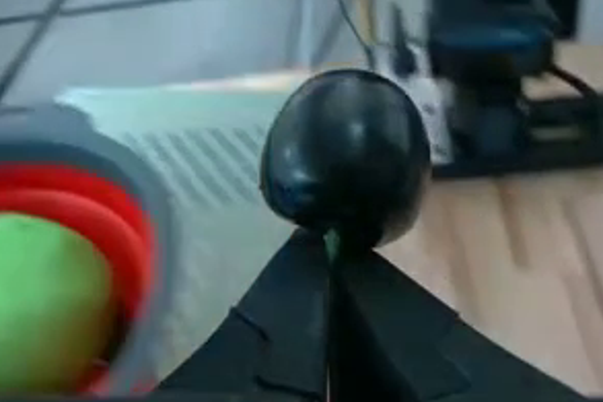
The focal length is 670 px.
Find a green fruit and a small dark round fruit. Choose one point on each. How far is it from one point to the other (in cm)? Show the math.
Green fruit: at (7, 306), depth ≈ 22.9 cm
Small dark round fruit: at (344, 157), depth ≈ 9.3 cm
Offset across the image ≈ 11.4 cm
Depth offset = 22.9 − 9.3 = 13.6 cm
Total distance = √(offset across the image² + depth offset²) = √(11.4² + 13.6²) = 17.7 cm
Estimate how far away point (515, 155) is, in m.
0.51
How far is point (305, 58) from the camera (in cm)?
228.2
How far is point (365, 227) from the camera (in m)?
0.10
